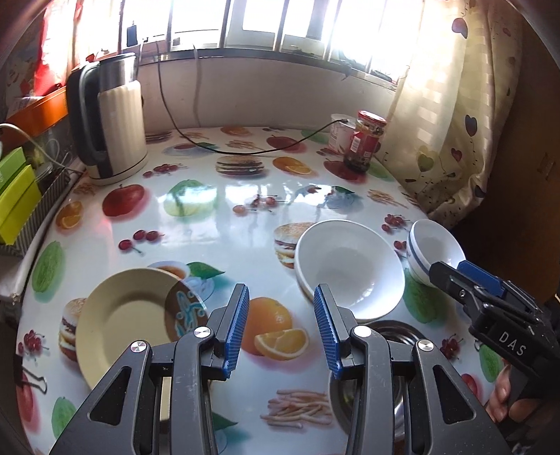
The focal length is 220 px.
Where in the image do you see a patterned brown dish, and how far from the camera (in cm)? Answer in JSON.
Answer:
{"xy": [184, 305], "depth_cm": 17.4}

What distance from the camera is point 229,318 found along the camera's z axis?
87 millimetres

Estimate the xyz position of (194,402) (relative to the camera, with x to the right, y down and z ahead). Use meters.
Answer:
(-0.023, 0.047, 0.041)

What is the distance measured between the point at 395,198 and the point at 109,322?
51.5cm

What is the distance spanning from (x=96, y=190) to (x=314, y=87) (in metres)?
0.582

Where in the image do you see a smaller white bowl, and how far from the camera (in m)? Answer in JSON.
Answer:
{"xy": [435, 245], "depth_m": 0.275}

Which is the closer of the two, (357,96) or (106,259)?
(106,259)

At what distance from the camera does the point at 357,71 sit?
1.594 feet

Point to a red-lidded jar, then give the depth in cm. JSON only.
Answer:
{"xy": [366, 142], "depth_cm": 41.0}

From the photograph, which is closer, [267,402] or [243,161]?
[267,402]

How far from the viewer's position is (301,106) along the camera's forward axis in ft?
1.784

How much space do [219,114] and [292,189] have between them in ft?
1.091

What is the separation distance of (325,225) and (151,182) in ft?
0.999

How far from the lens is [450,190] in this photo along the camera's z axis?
0.529m

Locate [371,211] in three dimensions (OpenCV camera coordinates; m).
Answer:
(0.167, -0.031, 0.369)

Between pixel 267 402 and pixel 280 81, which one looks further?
pixel 280 81

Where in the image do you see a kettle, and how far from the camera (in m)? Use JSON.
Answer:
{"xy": [111, 118], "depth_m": 0.243}

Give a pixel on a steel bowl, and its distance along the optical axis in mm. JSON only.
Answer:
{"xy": [398, 334], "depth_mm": 178}

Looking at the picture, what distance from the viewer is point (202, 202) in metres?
0.315

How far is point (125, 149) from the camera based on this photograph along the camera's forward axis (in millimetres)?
300

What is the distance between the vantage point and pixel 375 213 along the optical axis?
36.6 cm

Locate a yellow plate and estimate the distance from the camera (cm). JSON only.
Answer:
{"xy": [125, 316], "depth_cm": 15.7}

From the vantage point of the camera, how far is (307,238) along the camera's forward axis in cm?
20.4
